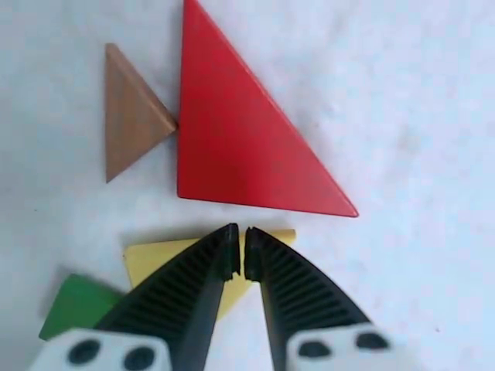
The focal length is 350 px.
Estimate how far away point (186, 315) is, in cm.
8.7
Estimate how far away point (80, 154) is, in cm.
12.8
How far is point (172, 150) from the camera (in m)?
0.126
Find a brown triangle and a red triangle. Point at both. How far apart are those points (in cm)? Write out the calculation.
Brown triangle: pixel (138, 121), depth ≈ 11.5 cm
Red triangle: pixel (244, 156), depth ≈ 11.9 cm
Offset across the image ≈ 3.7 cm
Depth offset = 11.9 - 11.5 = 0.4 cm
Distance = sqrt(offset across the image^2 + depth offset^2) = sqrt(3.7^2 + 0.4^2) = 3.7 cm
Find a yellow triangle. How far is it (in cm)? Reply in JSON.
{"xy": [147, 258], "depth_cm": 13.5}
